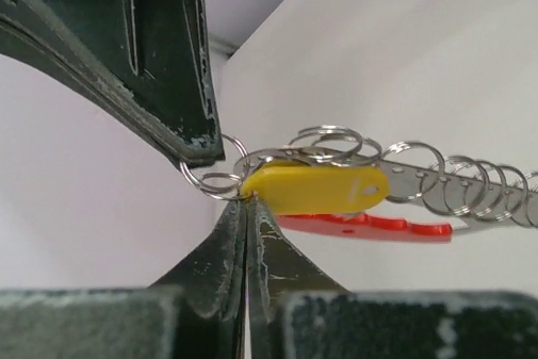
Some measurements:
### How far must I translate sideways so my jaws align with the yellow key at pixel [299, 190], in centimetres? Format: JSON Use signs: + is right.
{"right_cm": 1.7}

